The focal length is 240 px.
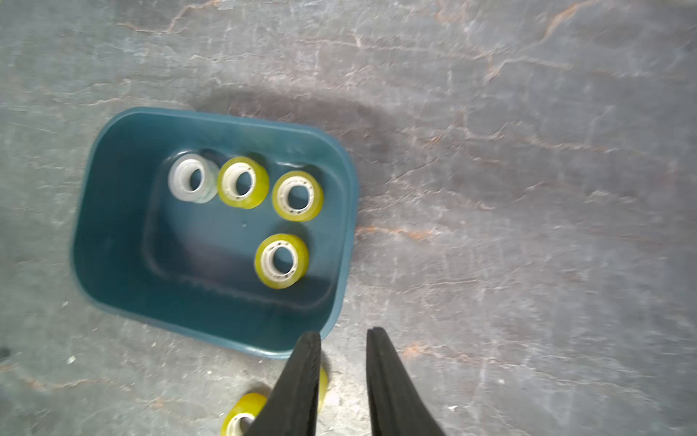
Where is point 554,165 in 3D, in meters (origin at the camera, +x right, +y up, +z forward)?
(0.193, 0.040, 0.223)

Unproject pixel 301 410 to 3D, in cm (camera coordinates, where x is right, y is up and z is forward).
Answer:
(-1.0, -4.5, 6.0)

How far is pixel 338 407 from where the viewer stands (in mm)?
232

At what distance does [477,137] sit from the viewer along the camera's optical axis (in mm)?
235

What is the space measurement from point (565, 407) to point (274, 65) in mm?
411

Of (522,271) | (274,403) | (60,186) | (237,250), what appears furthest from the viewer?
(60,186)

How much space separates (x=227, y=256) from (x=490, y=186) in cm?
27.1

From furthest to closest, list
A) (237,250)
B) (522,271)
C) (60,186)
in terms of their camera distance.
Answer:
1. (60,186)
2. (237,250)
3. (522,271)

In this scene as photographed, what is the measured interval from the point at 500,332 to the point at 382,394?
0.680ft

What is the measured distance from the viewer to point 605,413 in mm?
201

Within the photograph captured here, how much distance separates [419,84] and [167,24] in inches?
12.34

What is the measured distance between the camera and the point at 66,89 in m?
0.32

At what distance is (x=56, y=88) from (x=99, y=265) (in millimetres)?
260

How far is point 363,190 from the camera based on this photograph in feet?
0.81

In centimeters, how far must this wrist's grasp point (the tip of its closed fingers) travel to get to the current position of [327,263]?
14.8

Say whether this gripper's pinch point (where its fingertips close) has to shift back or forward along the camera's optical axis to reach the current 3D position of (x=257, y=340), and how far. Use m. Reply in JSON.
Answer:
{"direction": "forward", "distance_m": 0.091}

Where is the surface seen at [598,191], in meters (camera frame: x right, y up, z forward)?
(0.227, 0.017, 0.216)

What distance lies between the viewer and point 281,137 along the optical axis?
0.692ft

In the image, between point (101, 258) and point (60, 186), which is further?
point (60, 186)

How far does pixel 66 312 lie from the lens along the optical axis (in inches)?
11.23

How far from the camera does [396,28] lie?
10.07 inches

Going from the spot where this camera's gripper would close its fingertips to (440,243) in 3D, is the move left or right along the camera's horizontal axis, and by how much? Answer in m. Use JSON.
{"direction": "right", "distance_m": 0.092}

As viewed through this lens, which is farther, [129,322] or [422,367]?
[129,322]

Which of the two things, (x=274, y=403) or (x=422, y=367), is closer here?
(x=274, y=403)

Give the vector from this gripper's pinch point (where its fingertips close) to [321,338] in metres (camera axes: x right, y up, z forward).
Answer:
(-0.016, -0.032, 0.077)

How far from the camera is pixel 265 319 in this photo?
0.711 ft

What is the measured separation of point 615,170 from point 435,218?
159 mm
